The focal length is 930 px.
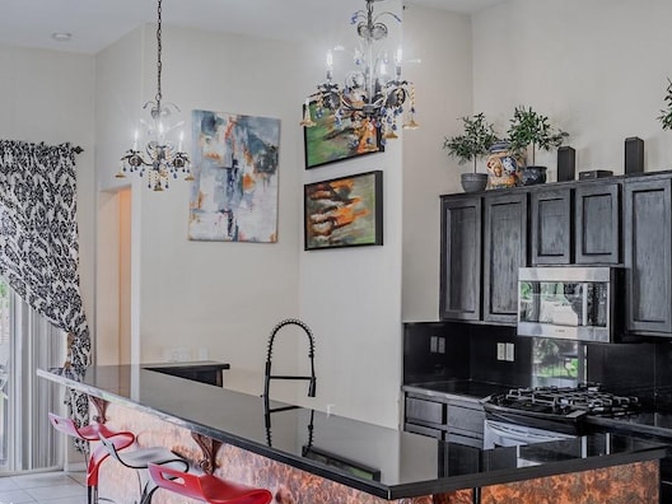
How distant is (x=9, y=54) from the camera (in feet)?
23.2

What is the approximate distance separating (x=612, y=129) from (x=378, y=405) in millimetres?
2267

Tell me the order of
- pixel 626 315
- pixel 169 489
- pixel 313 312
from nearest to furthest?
pixel 169 489 → pixel 626 315 → pixel 313 312

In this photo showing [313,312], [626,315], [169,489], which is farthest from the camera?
[313,312]

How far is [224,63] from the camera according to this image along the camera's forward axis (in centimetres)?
668

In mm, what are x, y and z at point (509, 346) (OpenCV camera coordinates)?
(1087, 594, 5798)

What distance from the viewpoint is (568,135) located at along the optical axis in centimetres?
540

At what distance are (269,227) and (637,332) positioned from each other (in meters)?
2.99

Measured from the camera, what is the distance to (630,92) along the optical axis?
5.05 m

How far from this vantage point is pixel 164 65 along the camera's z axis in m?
6.45

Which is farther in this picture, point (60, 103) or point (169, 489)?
point (60, 103)

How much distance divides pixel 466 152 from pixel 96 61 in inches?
127

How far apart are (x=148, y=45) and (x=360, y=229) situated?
197 cm

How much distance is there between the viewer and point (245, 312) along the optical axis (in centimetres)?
678

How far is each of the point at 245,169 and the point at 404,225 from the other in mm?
1467

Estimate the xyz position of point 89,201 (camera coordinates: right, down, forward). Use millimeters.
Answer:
(-1938, -396, 7312)

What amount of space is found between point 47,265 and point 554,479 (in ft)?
16.5

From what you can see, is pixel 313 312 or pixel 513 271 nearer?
pixel 513 271

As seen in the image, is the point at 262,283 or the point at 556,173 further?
the point at 262,283

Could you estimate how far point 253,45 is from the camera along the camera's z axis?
6806mm

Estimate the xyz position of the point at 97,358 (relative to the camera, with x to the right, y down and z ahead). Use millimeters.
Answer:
(-1857, 827, 7237)

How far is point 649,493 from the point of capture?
10.5 ft

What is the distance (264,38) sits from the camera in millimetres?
6817
